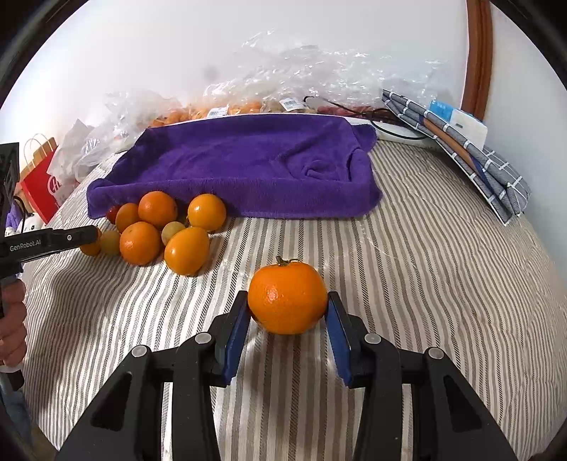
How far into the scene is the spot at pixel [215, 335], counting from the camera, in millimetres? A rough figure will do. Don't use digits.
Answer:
seventy-seven millimetres
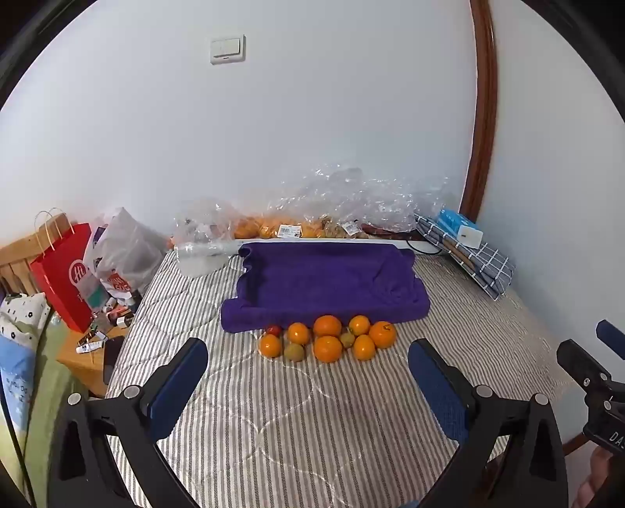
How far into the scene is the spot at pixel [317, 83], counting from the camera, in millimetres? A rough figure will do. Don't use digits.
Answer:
four hundred eighty-one millimetres
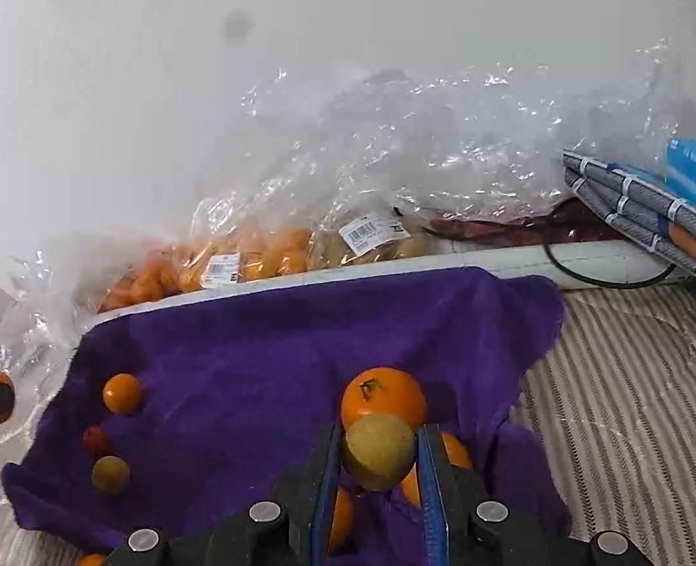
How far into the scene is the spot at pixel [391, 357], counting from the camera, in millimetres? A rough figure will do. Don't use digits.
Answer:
two hundred forty millimetres
